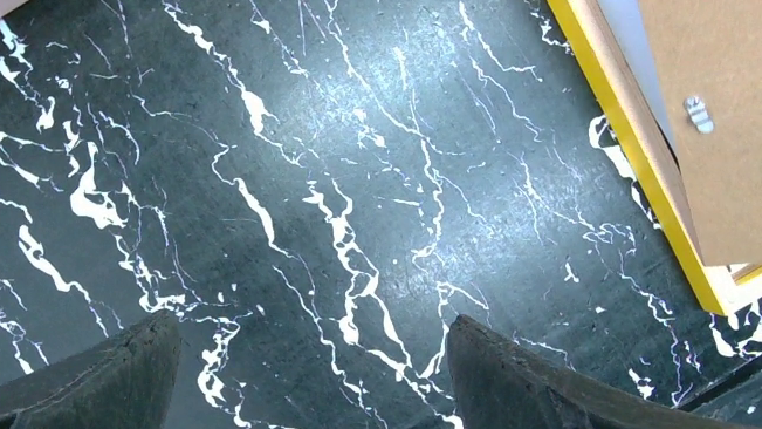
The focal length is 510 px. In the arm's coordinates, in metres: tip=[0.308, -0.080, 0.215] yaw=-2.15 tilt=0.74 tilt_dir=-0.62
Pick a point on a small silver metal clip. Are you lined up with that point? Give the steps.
Small silver metal clip: pixel (695, 108)
Going straight down, the gripper lands at: (304, 246)
Gap right in the picture ≈ 0.225 m
Gap up in the picture ≈ 0.085 m
Picture right, in the arm's axes = (cos(yaw), sin(yaw)) = (cos(-2.15), sin(-2.15)) = (-0.547, -0.837)
Picture up, in the arm's axes = (-sin(yaw), cos(yaw)) = (0.837, -0.547)
Move = gap right · picture right + gap up · picture up = 0.225 · (-0.547, -0.837) + 0.085 · (0.837, -0.547) = (-0.052, -0.235) m
Target = tip + move = (0.308, -0.080) + (-0.052, -0.235) = (0.256, -0.315) m
Length of the move = √((-0.052)² + (-0.235)²) = 0.241 m
Lined up (within 0.02 m)? 0.241 ≥ 0.02, so no
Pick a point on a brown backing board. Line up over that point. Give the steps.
Brown backing board: pixel (733, 26)
Going straight down, the gripper lands at: (304, 246)
Gap right in the picture ≈ 0.218 m
Gap up in the picture ≈ 0.121 m
Picture right, in the arm's axes = (cos(yaw), sin(yaw)) = (cos(-2.15), sin(-2.15)) = (-0.547, -0.837)
Picture up, in the arm's axes = (-sin(yaw), cos(yaw)) = (0.837, -0.547)
Move = gap right · picture right + gap up · picture up = 0.218 · (-0.547, -0.837) + 0.121 · (0.837, -0.547) = (-0.018, -0.249) m
Target = tip + move = (0.308, -0.080) + (-0.018, -0.249) = (0.290, -0.329) m
Length of the move = √((-0.018)² + (-0.249)²) = 0.250 m
Lined up before the move (within 0.02 m)? 0.250 ≥ 0.02, so no
